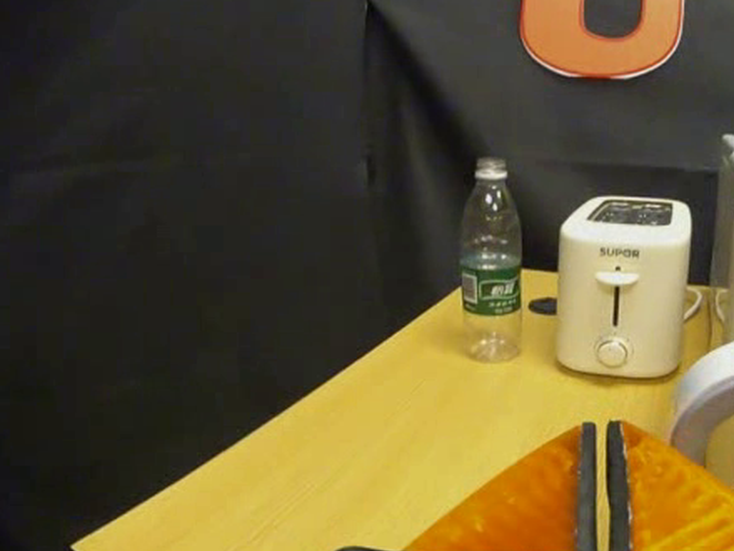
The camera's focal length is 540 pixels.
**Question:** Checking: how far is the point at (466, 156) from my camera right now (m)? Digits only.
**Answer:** 0.829

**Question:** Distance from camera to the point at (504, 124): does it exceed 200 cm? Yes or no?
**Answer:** No

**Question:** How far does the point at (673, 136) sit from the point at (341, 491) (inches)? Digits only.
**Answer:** 27.7

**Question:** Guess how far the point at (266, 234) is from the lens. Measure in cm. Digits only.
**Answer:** 82.2

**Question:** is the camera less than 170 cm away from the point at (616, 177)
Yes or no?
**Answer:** Yes

